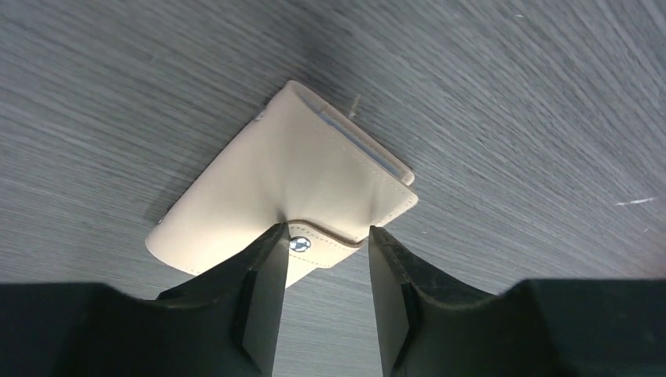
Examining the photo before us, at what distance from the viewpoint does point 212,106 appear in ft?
0.409

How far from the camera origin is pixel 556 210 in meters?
0.197

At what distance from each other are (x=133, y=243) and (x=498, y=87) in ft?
0.605

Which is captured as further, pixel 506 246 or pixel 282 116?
pixel 506 246

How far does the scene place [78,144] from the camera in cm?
12.9

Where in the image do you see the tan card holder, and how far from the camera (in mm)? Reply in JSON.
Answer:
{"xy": [276, 181], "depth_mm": 136}

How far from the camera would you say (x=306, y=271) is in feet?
0.584

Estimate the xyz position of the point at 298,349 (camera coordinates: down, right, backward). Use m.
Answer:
(0.138, -0.029, -0.289)

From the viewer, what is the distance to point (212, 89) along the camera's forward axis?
0.120 meters

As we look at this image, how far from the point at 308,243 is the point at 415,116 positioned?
0.074 metres

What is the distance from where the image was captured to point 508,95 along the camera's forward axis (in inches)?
5.45

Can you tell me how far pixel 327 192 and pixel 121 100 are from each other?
0.083 meters

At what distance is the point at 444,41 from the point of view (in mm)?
119

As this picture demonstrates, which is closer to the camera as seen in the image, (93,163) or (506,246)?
(93,163)

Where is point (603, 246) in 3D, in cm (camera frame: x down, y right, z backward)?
(3.9, 18.8, -23.2)

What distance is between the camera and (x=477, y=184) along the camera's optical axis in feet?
0.566

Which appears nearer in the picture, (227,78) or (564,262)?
(227,78)

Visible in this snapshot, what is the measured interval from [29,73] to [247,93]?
2.70 inches
